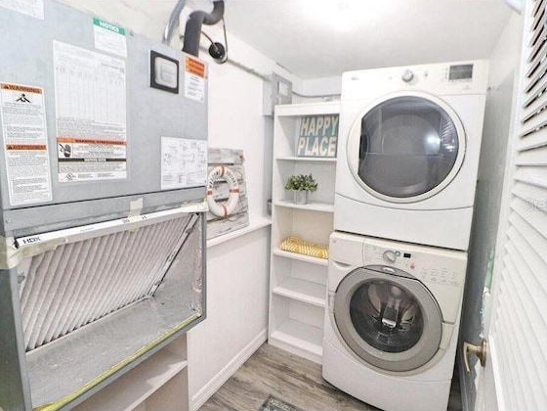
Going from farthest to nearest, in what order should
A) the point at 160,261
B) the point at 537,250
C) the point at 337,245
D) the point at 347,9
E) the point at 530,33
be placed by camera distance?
the point at 337,245, the point at 347,9, the point at 160,261, the point at 530,33, the point at 537,250

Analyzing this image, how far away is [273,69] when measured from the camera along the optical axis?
2.31 meters

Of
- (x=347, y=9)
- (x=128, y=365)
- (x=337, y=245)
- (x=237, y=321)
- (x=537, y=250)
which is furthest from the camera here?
(x=237, y=321)

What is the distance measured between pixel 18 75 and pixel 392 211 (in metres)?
1.64

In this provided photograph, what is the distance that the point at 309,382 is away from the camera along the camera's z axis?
6.92ft

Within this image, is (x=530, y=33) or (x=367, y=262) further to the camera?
(x=367, y=262)

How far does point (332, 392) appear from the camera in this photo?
202 cm

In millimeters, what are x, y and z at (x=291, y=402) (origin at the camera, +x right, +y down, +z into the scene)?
(119, 1274, 1931)

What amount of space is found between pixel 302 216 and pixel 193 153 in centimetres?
164

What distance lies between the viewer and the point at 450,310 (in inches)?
62.0

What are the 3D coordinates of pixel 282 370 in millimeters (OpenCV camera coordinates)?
(71, 1225, 2225)

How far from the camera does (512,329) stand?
0.60 metres

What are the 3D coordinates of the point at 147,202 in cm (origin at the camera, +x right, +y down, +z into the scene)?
(-39, -1, 95)

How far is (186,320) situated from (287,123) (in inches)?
66.1

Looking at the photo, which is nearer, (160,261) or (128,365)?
(128,365)

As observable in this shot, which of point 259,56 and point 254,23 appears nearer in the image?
point 254,23

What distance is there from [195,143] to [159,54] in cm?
30

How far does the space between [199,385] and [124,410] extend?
0.87m

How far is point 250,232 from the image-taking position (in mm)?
2215

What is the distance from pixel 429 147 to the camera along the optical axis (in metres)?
1.61

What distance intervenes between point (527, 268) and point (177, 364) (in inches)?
51.4

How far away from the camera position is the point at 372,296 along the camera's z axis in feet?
6.12

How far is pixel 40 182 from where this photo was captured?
711mm
